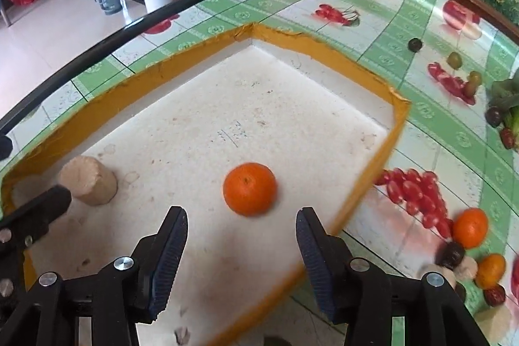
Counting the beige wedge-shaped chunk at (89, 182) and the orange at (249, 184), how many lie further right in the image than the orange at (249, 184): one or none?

None

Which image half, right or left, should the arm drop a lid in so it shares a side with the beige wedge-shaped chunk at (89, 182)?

Left

